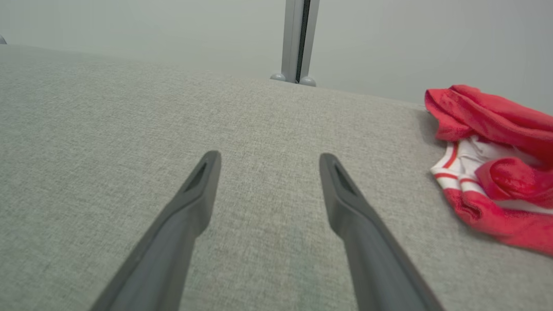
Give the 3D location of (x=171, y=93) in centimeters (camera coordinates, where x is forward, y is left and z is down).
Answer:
(24.9, 10.6, -6.3)

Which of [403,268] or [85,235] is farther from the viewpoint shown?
[85,235]

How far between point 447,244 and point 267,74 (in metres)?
0.52

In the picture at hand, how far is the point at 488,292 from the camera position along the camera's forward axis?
0.396 feet

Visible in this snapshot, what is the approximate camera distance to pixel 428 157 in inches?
7.73

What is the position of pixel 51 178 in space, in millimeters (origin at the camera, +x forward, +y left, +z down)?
(153, 142, 15)

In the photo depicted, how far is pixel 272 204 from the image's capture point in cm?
15.0

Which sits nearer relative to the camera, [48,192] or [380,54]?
[48,192]

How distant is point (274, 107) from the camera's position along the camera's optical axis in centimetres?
24.0

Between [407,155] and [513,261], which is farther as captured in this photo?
[407,155]

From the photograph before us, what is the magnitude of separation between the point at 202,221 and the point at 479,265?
14.3 cm

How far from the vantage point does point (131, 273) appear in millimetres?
57

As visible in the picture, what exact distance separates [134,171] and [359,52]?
19.23 inches

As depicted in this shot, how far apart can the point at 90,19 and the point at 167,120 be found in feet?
2.12

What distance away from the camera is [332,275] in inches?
4.81

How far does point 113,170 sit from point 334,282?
14.8 cm

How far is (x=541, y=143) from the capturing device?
139mm

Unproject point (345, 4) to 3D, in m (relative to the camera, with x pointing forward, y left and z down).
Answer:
(0.461, -0.131, -0.284)

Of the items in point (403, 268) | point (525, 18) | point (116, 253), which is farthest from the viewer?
point (525, 18)

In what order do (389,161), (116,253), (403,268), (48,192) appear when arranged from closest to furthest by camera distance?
(403,268) → (116,253) → (48,192) → (389,161)

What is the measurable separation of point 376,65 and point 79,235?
54.6cm

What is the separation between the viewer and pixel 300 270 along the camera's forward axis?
12.3 centimetres

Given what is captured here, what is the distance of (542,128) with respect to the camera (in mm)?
141
